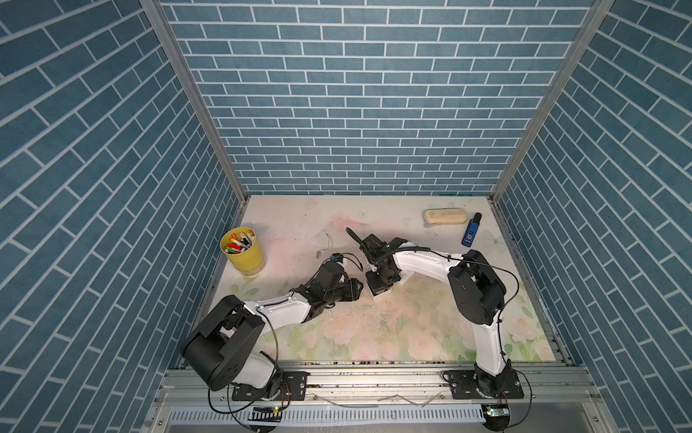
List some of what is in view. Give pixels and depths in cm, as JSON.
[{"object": "silver necklace", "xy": [318, 254], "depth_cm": 103.6}, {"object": "aluminium base rail", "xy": [323, 388], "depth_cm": 76.0}, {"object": "yellow cup", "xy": [251, 261], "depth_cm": 89.5}]
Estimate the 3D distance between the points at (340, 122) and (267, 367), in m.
0.810
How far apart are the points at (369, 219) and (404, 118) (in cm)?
43.6
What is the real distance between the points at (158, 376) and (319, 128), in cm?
92.4
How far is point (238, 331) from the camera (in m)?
0.447
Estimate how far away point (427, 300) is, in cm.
92.5
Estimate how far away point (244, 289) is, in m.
0.945
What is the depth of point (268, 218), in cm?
115.9
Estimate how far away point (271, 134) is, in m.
1.020
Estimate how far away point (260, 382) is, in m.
0.613
